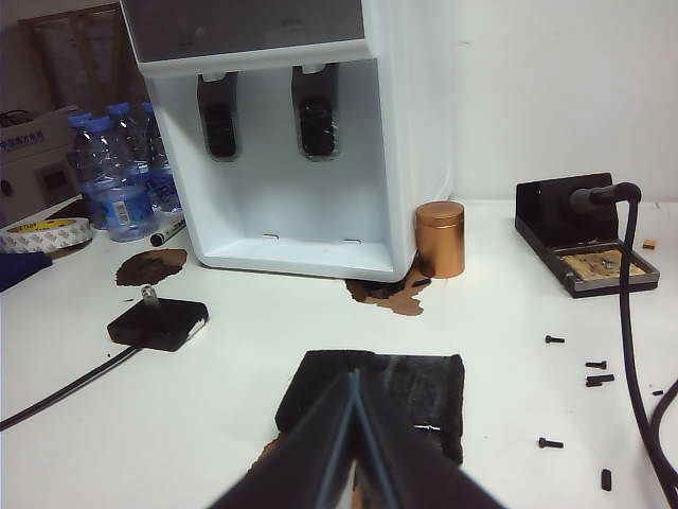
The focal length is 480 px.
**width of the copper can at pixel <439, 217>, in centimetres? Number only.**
4.4

